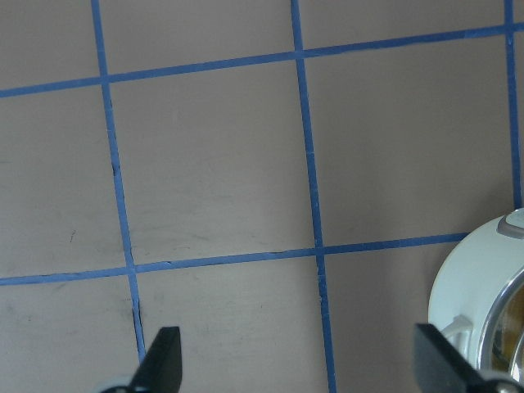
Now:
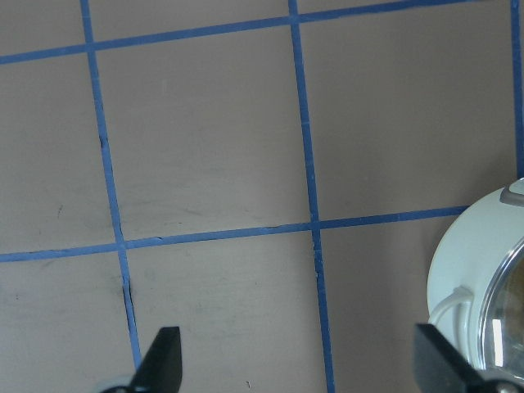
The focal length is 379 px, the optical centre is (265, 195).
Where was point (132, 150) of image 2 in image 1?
[143, 177]
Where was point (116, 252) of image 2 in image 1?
[126, 276]
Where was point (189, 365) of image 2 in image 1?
[196, 386]
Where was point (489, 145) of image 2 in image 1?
[487, 174]
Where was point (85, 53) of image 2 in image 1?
[99, 85]
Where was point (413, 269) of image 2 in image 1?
[415, 294]
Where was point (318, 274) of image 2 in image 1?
[322, 298]
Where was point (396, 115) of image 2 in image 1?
[397, 145]
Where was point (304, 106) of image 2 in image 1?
[309, 136]
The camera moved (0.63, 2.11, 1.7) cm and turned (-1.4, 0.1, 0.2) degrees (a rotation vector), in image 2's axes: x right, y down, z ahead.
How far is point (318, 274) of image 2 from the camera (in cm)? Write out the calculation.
Same point in image 1: (322, 298)
Lens distortion: small
With the camera's turn undone = (322, 298) rotated by (1.4, -0.1, -0.2) degrees = (321, 288)
Parallax in y = 288 - 274 = 14 px
Pixels from centre = 288 - 195 = 93 px
Depth = (focal length * move down - pixels from centre * move ahead) / parallax = (379 * 2.11 - 93 * 1.7) / 14 = (799.69 - 158.1) / 14 = 641.59 / 14 = 45.8 cm
